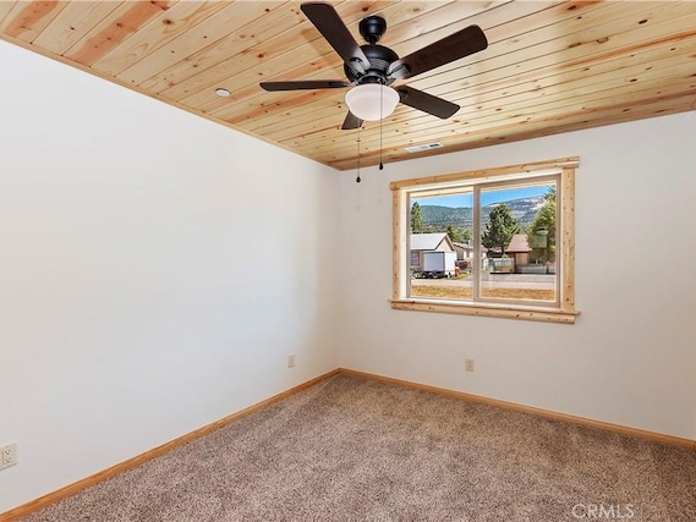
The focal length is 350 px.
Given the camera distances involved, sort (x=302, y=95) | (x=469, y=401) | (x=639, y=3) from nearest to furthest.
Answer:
1. (x=639, y=3)
2. (x=302, y=95)
3. (x=469, y=401)

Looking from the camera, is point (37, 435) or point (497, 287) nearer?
point (37, 435)

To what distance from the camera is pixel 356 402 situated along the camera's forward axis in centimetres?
324

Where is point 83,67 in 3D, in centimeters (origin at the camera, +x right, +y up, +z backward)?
(-150, 110, -205)

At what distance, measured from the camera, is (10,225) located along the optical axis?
1819mm

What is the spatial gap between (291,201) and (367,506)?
2602 millimetres

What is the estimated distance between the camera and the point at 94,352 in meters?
2.12

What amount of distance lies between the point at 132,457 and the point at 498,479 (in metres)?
2.28

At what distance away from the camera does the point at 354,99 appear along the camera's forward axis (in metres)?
1.54

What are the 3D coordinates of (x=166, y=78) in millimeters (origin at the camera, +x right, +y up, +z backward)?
(-1091, 1102, -2162)

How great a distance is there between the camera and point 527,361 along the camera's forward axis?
9.83 feet

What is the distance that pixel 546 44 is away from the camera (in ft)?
5.59

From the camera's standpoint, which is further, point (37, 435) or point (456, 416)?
point (456, 416)

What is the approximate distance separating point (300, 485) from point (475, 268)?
7.88ft

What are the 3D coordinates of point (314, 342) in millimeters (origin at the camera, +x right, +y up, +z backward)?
(-350, -883, -3791)

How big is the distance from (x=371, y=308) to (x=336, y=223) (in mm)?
1069

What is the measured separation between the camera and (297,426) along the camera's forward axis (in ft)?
9.14

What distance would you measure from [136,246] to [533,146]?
318cm

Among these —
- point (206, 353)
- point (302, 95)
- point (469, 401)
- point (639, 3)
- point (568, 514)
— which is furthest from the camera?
point (469, 401)

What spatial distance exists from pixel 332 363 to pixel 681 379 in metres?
3.05

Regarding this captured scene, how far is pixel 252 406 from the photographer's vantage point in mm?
3065

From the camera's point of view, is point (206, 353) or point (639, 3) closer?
point (639, 3)

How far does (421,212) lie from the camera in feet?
12.5
